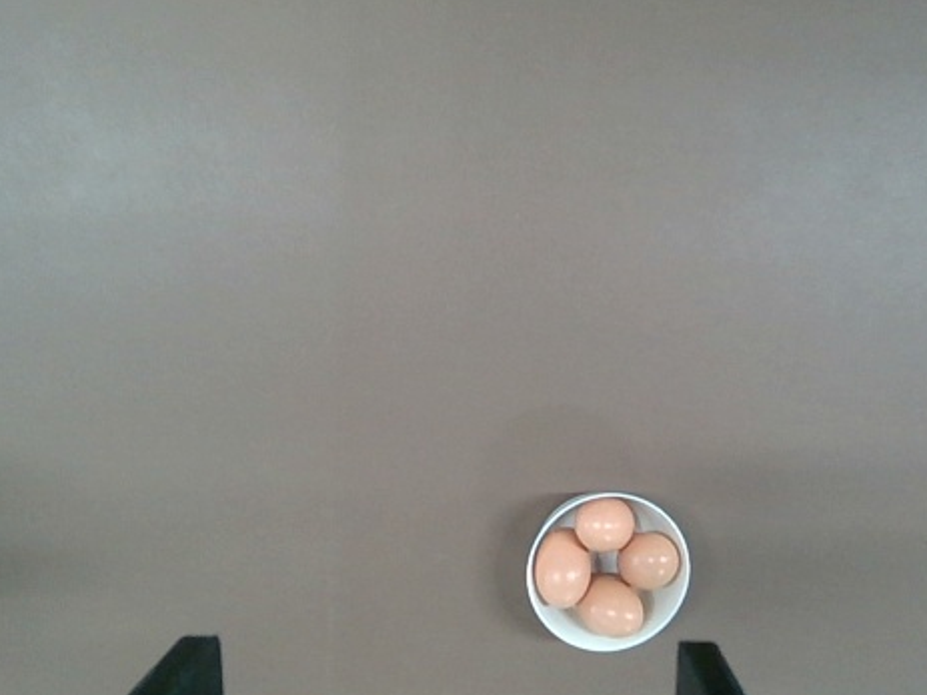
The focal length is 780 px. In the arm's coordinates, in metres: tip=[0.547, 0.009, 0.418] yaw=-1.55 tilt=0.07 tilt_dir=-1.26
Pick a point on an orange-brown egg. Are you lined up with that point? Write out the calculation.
Orange-brown egg: pixel (563, 563)
Spot straight below the gripper: (451, 402)
Offset right in the picture ~ 0.078 m
Offset up in the picture ~ -0.113 m
Picture right, in the arm's axes = (cos(yaw), sin(yaw)) = (cos(-1.55), sin(-1.55)) = (0.021, -1.000)
Picture up, in the arm's axes = (-sin(yaw), cos(yaw)) = (1.000, 0.021)
Move = offset right * picture right + offset up * picture up = 0.078 * (0.021, -1.000) + (-0.113) * (1.000, 0.021) = (-0.111, -0.080) m
New position = tip + move = (0.547, 0.009) + (-0.111, -0.080) = (0.436, -0.071) m
Length of the move = sqrt((-0.111)**2 + (-0.080)**2) = 0.137 m
Lined up (within 0.02 m)? 0.137 >= 0.02, so no
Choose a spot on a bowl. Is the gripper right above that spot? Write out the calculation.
Bowl: pixel (665, 601)
Spot straight below the gripper: (451, 402)
Offset right in the picture ~ 0.153 m
Offset up in the picture ~ -0.144 m
Picture right, in the arm's axes = (cos(yaw), sin(yaw)) = (cos(-1.55), sin(-1.55)) = (0.021, -1.000)
Picture up, in the arm's axes = (-sin(yaw), cos(yaw)) = (1.000, 0.021)
Move = offset right * picture right + offset up * picture up = 0.153 * (0.021, -1.000) + (-0.144) * (1.000, 0.021) = (-0.141, -0.156) m
New position = tip + move = (0.547, 0.009) + (-0.141, -0.156) = (0.406, -0.147) m
Length of the move = sqrt((-0.141)**2 + (-0.156)**2) = 0.210 m
Lined up (within 0.02 m)? 0.210 >= 0.02, so no
